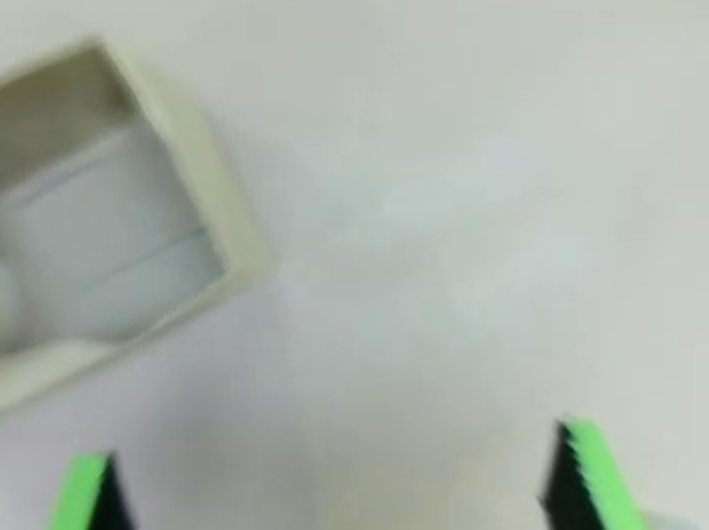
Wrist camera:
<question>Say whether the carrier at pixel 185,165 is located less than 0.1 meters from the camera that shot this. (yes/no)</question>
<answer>No</answer>
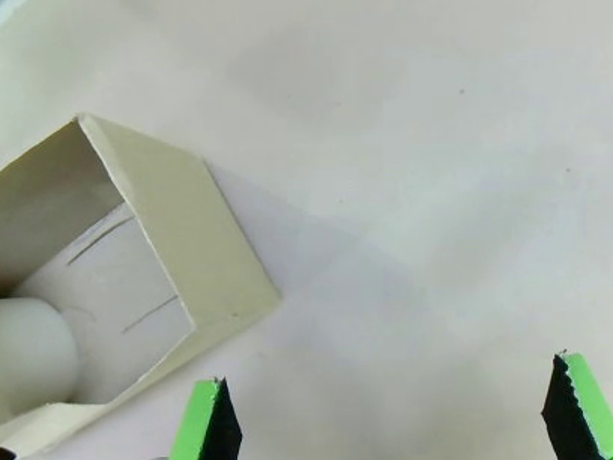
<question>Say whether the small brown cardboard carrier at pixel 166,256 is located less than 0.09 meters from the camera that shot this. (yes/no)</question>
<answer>No</answer>
